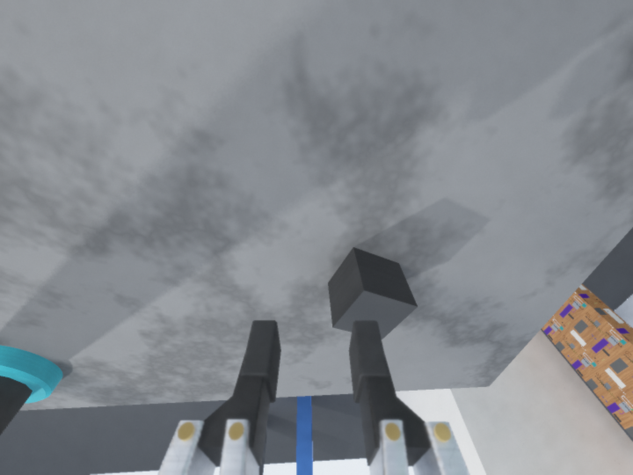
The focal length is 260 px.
- please estimate depth for the block located at x=369, y=292
In inches, please. Leave out the unit.
= 6.4
- What's the camera-distance offset of the surface at x=105, y=354 beyond the surface at x=5, y=76 (inches)? Leave out the unit.
= 5.9
- Of the surface at x=262, y=315 and the surface at x=90, y=73, which one is farther from the camera?
= surface at x=262, y=315
- What is the distance between the camera and the surface at x=87, y=58 (inches)? Leave out the unit.
= 4.7
